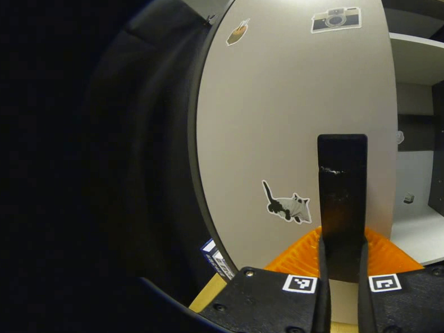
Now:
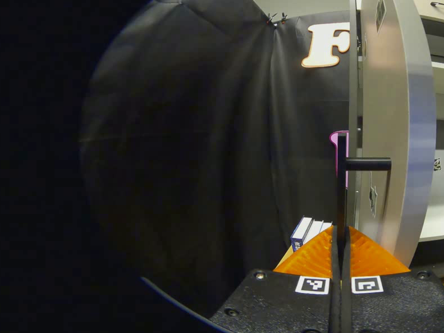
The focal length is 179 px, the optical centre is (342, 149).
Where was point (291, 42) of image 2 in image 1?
hidden
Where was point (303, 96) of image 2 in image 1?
hidden
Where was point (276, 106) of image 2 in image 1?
hidden
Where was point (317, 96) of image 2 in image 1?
hidden
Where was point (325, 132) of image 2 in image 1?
hidden
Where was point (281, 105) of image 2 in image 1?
hidden
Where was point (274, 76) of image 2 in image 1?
hidden
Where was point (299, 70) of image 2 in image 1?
hidden
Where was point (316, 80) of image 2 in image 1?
hidden
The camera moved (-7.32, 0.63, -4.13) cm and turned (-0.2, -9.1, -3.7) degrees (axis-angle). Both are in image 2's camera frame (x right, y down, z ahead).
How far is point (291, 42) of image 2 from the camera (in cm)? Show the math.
In image 1: hidden, so can't triangulate
Estimated depth ≈ 29.0 cm
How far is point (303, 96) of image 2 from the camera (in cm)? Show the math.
In image 1: hidden, so can't triangulate
Estimated depth ≈ 30.3 cm
